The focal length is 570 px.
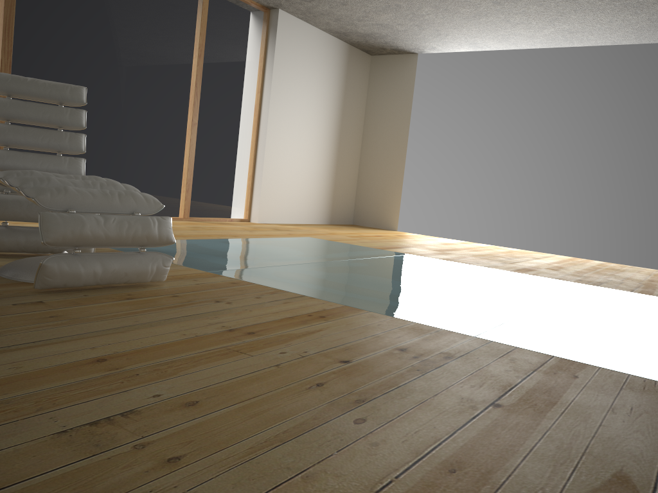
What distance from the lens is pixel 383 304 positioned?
2.59 meters

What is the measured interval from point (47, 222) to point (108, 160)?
3.19 meters

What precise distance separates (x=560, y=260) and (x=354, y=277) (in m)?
3.52

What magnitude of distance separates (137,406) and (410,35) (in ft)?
21.4

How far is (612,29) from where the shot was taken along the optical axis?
19.4 ft

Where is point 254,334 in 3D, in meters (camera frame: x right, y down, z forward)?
(-0.24, 0.34, 1.86)

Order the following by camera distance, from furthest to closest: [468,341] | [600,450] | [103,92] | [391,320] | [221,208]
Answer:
[221,208], [103,92], [391,320], [468,341], [600,450]

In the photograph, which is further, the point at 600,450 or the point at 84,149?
the point at 84,149

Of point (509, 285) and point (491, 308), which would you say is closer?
point (491, 308)

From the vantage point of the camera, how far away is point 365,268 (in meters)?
3.74

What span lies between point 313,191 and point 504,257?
276 centimetres

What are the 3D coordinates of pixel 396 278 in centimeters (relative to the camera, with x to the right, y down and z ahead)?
(41, 30, 343)

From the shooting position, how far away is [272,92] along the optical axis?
21.4 ft

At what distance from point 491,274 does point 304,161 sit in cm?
358

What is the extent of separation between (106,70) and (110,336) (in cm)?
390

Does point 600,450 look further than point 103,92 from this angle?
No

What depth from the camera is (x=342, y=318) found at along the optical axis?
87.6 inches

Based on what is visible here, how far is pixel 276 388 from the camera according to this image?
1.40 meters

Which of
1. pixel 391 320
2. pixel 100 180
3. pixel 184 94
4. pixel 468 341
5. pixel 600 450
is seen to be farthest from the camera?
pixel 184 94

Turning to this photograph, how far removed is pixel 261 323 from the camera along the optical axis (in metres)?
2.02

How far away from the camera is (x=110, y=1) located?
192 inches

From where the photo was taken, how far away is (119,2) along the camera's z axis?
195 inches

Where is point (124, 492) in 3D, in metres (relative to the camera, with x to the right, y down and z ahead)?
(-0.32, 0.41, 0.88)
